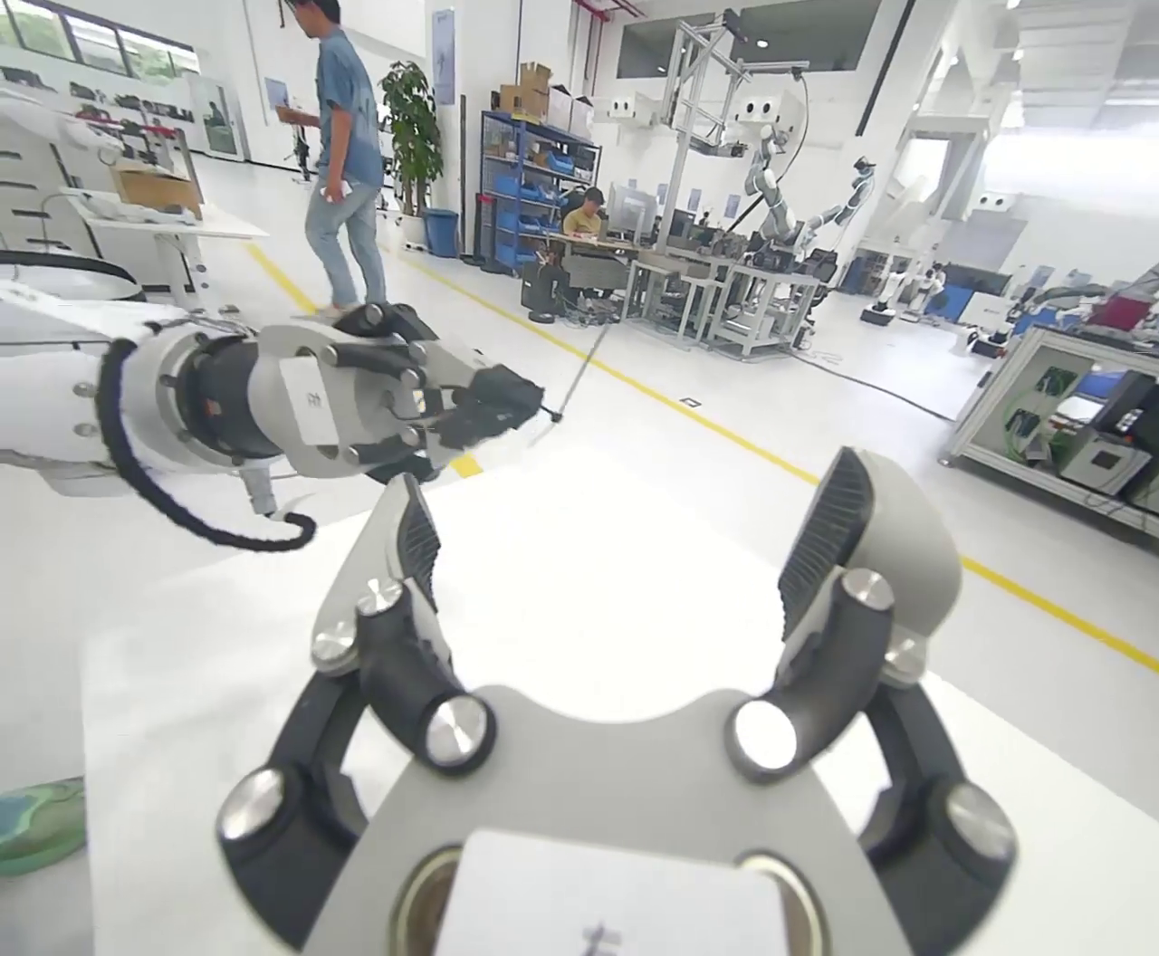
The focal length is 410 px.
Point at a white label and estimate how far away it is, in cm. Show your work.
Position in the image: (300, 373)
Edges: (296, 358), (322, 445)
Size in pixels = √((322 − 296)² + (445 − 358)²) = 91 px
Real size ≈ 3.9 cm
Distance from the camera = focal length × real size / size in pixels = 410 × 3.9 / 91 = 17.6 cm
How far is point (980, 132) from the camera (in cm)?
476.7
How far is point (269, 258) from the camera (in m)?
3.510
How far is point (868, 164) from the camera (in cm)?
364.4
